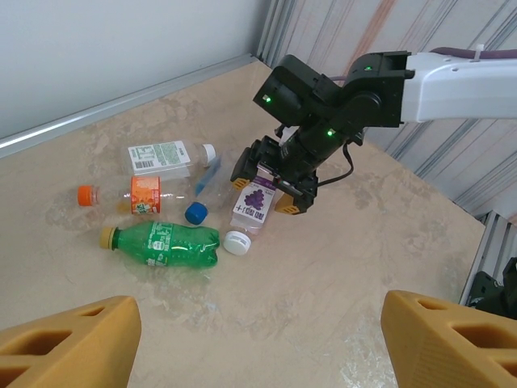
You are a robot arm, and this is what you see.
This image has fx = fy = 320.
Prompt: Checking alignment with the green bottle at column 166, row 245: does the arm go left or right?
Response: left

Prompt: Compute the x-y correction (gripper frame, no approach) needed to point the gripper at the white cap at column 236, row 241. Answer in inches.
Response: left by 1.2 in, down by 7.9 in

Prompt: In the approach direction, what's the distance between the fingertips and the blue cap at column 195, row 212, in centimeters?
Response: roughly 34.9 cm

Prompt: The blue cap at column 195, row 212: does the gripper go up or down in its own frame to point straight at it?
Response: down

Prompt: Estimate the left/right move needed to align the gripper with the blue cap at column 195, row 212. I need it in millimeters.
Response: left by 94 mm

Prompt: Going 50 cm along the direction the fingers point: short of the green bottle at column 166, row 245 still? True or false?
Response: false

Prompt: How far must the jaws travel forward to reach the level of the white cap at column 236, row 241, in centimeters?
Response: roughly 32.1 cm

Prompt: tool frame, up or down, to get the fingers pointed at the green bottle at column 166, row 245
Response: down

